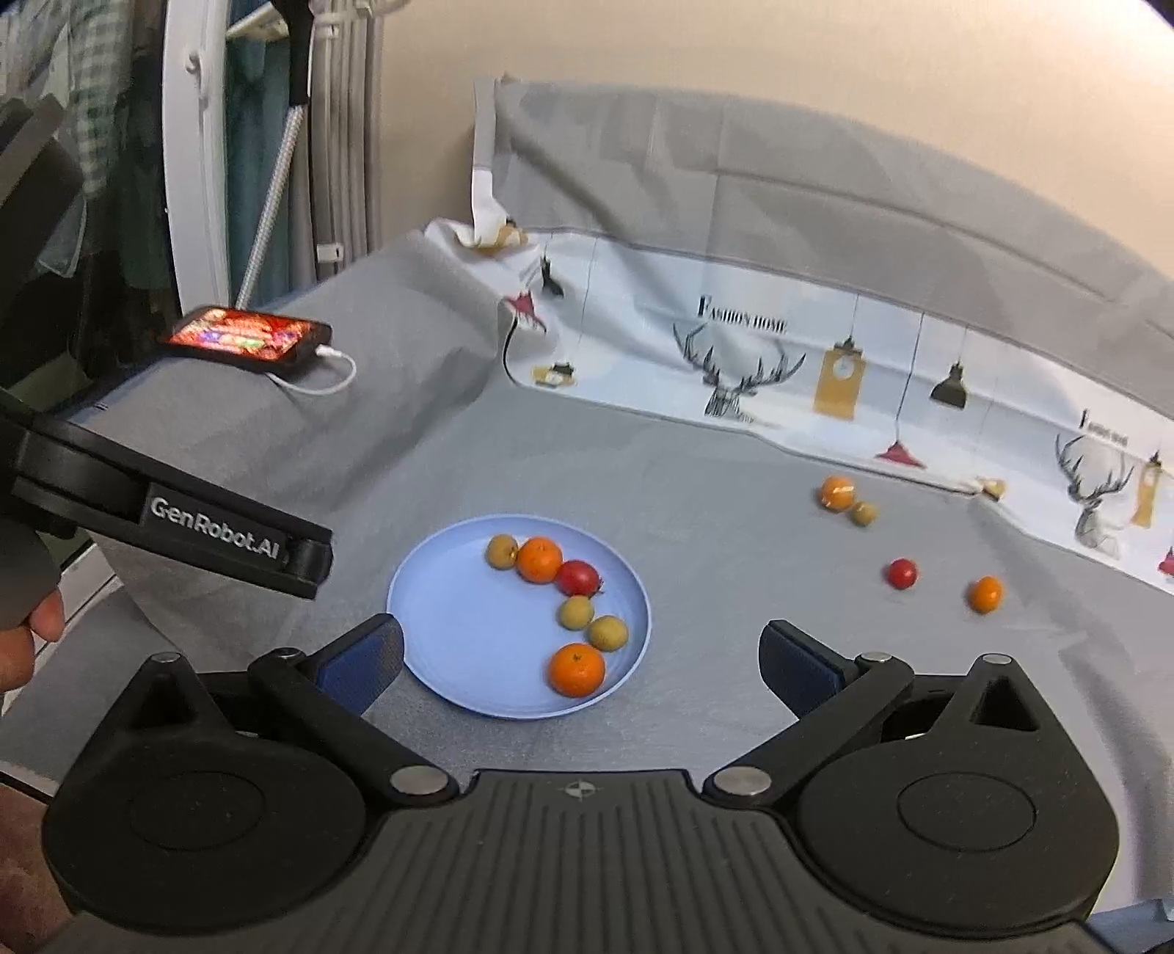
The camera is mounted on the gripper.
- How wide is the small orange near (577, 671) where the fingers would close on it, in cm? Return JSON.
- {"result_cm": 3.8}
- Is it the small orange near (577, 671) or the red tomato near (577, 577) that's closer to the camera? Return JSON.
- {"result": "small orange"}
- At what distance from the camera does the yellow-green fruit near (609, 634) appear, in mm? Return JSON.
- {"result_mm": 390}
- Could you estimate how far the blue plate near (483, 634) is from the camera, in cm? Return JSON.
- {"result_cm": 39.6}
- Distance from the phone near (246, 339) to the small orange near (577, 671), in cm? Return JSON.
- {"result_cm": 37.3}
